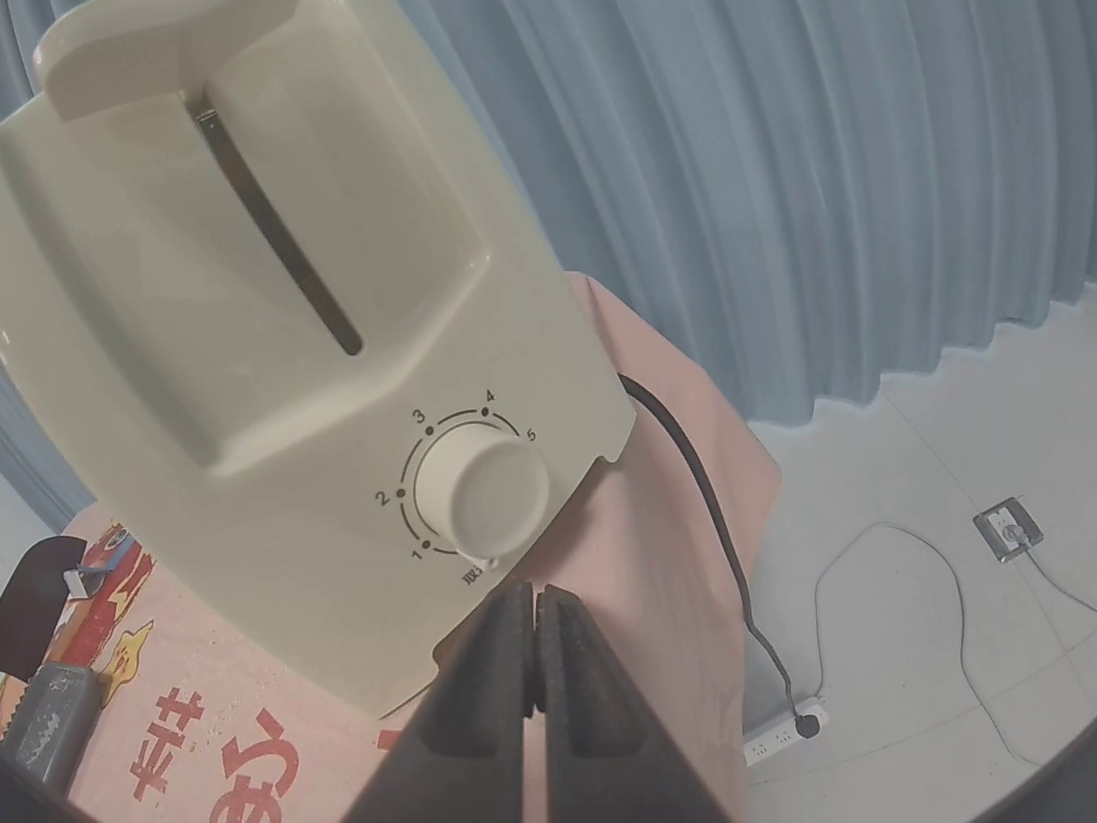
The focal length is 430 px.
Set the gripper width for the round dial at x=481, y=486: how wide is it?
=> Roughly 31 mm.
